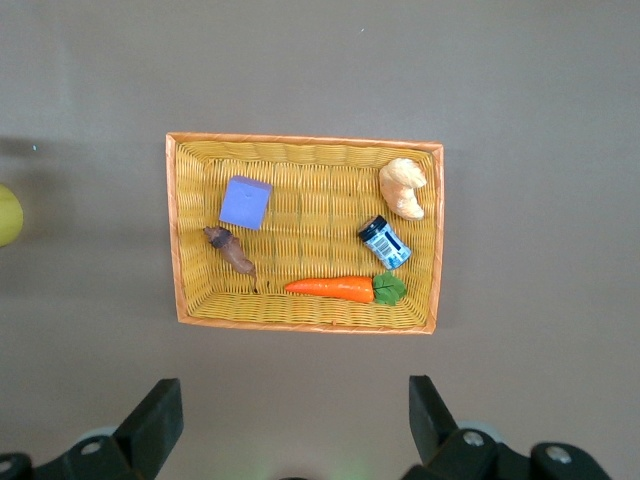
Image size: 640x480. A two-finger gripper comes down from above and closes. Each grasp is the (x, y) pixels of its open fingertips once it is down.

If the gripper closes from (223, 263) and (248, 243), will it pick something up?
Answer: Yes

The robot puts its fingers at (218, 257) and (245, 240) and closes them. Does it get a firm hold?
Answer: Yes

